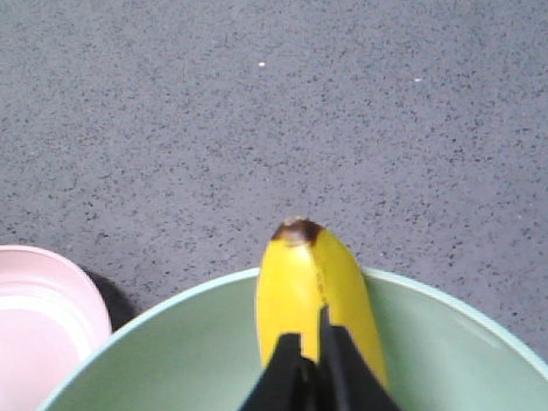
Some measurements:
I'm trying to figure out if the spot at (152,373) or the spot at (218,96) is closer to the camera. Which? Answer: the spot at (152,373)
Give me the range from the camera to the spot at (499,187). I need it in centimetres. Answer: 33.6 cm
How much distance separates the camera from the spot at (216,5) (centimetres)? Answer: 53.9 cm
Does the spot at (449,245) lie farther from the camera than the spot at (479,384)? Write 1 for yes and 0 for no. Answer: 1
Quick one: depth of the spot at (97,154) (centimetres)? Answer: 44.7 cm
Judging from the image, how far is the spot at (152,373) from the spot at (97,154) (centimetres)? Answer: 25.5 cm
